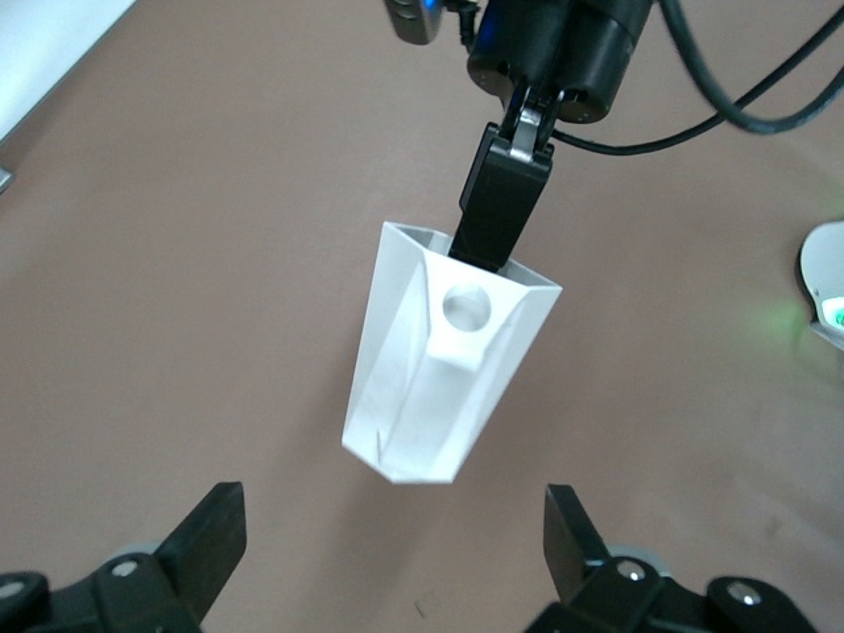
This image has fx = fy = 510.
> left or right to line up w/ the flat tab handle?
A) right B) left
A) right
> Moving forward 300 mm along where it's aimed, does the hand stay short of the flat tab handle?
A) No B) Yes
A) No
